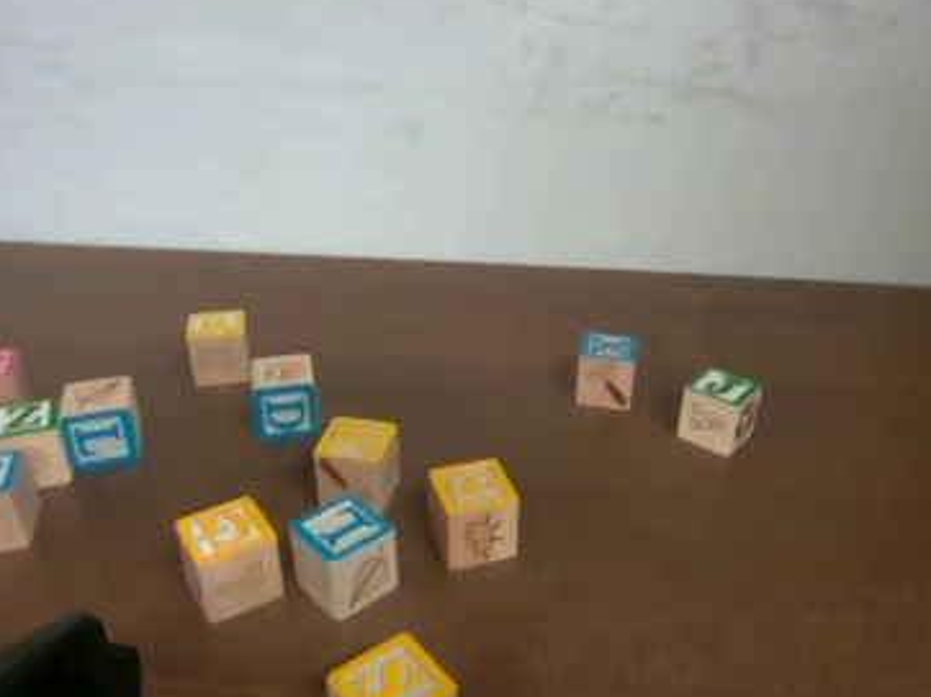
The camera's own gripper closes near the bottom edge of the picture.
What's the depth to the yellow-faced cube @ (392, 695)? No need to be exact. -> 26 centimetres, roughly.
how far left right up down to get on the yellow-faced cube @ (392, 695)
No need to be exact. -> Slide 4 centimetres to the left and 13 centimetres down.
